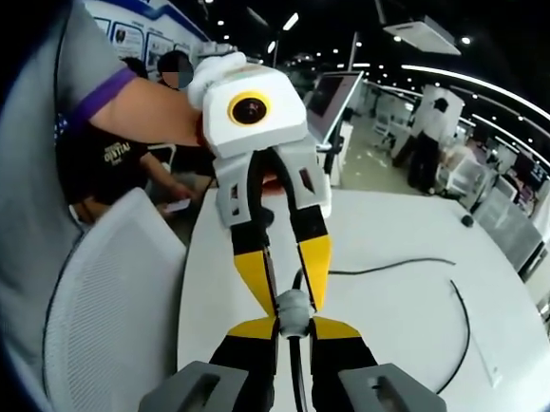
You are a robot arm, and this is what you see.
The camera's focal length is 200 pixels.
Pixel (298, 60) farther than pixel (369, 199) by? 3.40 meters
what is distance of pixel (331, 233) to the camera 0.46 meters
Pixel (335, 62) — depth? 3.83 meters
